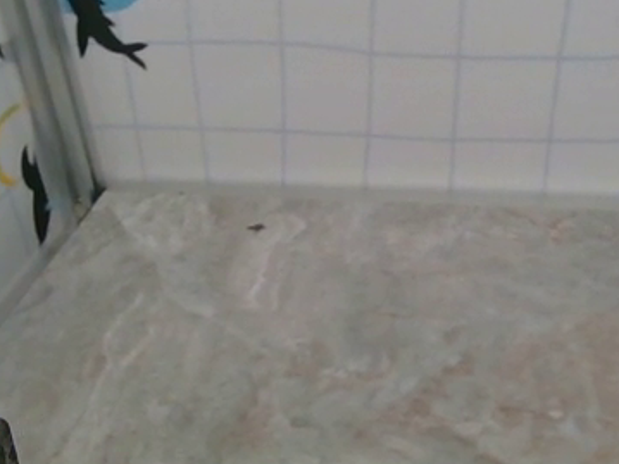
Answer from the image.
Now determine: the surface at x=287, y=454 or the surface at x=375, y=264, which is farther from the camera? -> surface at x=375, y=264
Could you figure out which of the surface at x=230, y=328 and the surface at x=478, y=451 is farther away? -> surface at x=230, y=328
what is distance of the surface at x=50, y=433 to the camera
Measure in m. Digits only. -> 0.38
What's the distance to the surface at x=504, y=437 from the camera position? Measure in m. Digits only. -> 0.36
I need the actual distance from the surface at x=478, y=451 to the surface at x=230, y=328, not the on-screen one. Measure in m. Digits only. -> 0.17
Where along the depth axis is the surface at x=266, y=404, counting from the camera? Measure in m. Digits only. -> 0.39
